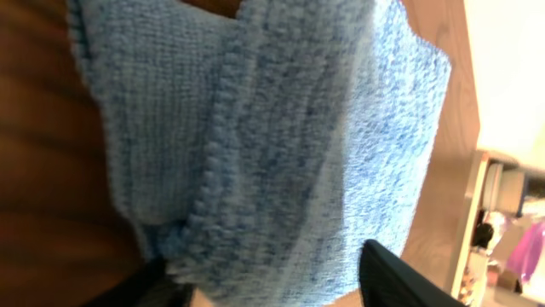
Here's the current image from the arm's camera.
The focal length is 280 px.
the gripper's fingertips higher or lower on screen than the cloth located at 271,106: Lower.
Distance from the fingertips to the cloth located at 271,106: 0.050 meters.
